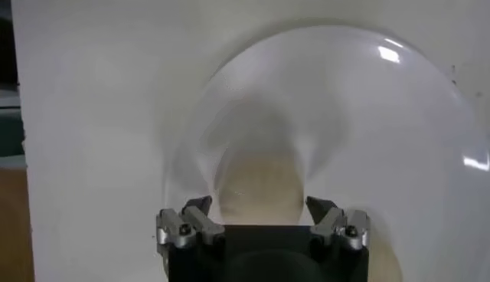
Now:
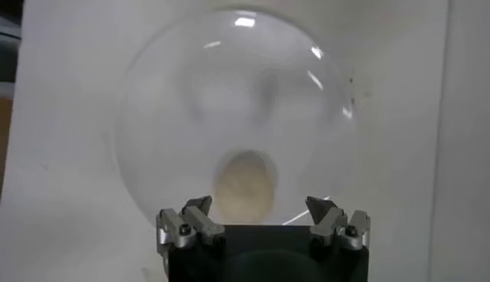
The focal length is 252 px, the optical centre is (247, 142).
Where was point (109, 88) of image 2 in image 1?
[146, 166]
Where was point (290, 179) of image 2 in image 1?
[411, 230]
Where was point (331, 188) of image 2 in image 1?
[471, 231]
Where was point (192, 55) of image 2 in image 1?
[248, 97]
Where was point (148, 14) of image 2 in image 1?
[174, 55]
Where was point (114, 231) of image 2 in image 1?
out of view
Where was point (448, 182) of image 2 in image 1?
out of view
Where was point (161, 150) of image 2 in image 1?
hidden
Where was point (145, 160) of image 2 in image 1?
hidden
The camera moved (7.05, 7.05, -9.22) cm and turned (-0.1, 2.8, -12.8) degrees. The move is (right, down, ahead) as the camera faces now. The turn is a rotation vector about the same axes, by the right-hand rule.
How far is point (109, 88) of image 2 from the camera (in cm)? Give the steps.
Same point in image 1: (146, 166)
Lens distortion: small
With the camera's turn undone = (146, 166) rotated by (0.1, -2.8, 12.8) degrees = (129, 141)
Disparity in y = 141 - 88 = 53 px
Pixels from centre = 141 - 142 = -1 px
Depth = (focal length × move down - pixels from centre × move ahead) / disparity = (252 × 7.05 - (-1) × (-9.22)) / 53 = (1776.6 - 9.22) / 53 = 1767.38 / 53 = 33.3 cm
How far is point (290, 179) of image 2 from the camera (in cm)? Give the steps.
Same point in image 1: (411, 230)
Lens distortion: small
With the camera's turn undone = (411, 230) rotated by (0.1, -2.8, 12.8) degrees = (371, 259)
Disparity in x = 371 - 290 = 81 px
Pixels from centre = 371 - 247 = 124 px
Depth = (focal length × move right - pixels from centre × move ahead) / disparity = (252 × 7.05 - 124 × (-9.22)) / 81 = (1776.6 - (-1143.28)) / 81 = 2919.88 / 81 = 36.0 cm
